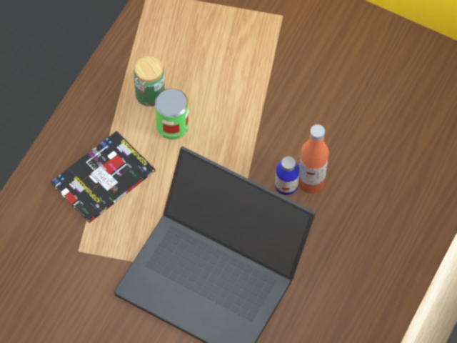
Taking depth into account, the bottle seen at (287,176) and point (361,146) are 0.2 m apart.
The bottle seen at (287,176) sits 3.4 m from the camera.
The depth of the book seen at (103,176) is 3.5 m.
